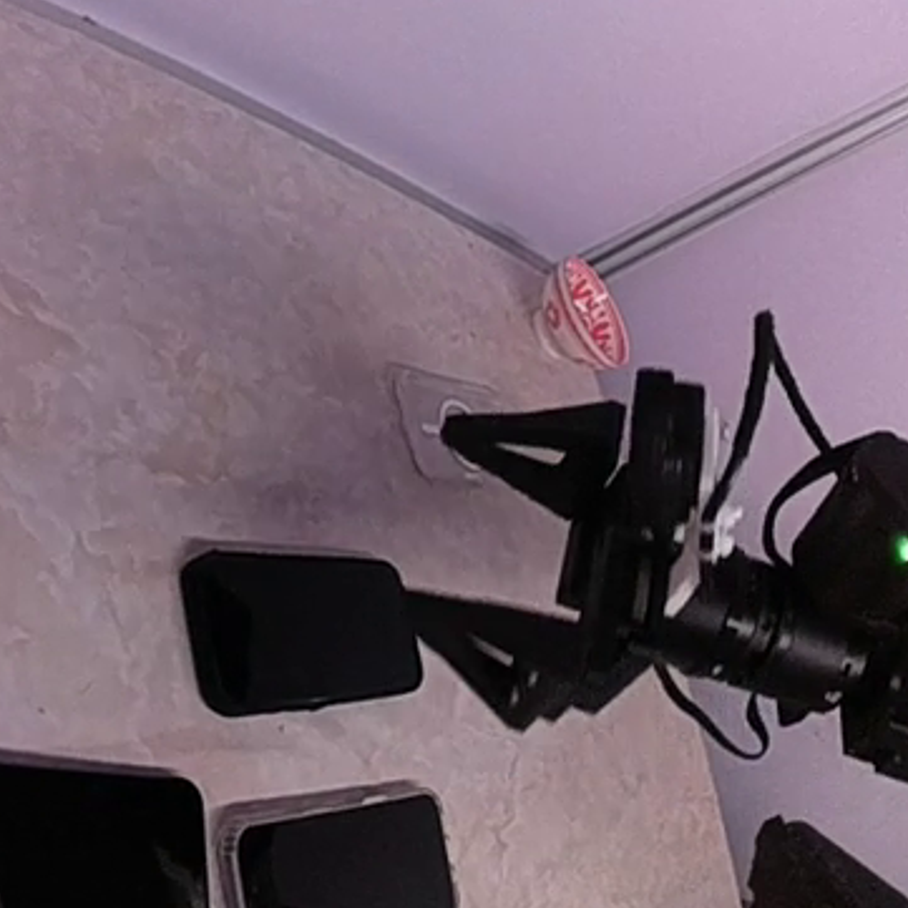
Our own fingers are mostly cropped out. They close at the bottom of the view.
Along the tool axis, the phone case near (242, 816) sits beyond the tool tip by 7.6 inches.
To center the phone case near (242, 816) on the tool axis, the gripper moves 2.1 inches left and 8.4 inches down.
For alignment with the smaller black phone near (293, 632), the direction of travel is left.
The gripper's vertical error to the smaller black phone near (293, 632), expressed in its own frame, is 6.9 inches down.
